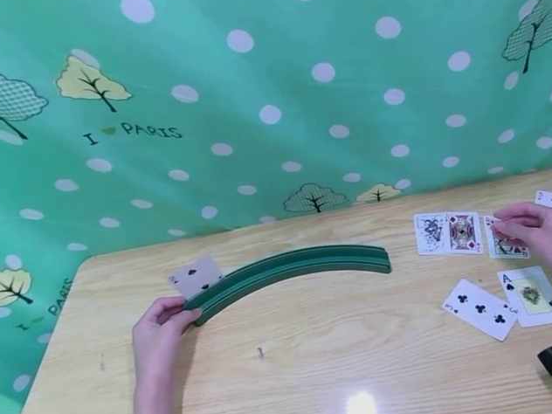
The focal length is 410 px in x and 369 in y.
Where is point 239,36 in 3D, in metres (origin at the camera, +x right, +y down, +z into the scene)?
(-0.037, -0.196, 0.423)

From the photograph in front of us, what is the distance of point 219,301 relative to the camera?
606mm

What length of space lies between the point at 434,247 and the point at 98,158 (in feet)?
1.572

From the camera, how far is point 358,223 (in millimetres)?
667

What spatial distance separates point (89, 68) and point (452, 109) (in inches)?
16.59

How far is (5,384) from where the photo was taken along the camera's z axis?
0.731 m

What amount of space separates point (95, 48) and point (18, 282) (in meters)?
0.410

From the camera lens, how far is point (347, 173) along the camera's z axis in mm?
600

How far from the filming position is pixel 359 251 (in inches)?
22.56

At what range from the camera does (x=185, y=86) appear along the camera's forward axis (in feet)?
1.493

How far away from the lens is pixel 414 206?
662 millimetres

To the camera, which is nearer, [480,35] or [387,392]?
[480,35]

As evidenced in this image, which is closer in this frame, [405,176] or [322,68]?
[322,68]

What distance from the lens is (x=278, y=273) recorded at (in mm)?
597

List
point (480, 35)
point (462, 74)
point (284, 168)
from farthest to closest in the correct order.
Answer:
1. point (284, 168)
2. point (462, 74)
3. point (480, 35)

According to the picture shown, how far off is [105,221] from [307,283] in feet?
1.098

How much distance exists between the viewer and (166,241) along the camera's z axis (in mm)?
746

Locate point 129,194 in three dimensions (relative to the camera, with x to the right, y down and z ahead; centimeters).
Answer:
(-20.6, -2.2, 64.1)

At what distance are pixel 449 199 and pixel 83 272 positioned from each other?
621 millimetres

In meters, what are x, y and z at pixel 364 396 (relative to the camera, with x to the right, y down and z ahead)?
(0.105, 0.243, 0.484)

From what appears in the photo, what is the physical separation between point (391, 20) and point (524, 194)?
0.409m

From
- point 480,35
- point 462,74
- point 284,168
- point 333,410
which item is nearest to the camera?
point 480,35

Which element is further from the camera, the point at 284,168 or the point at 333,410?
the point at 284,168
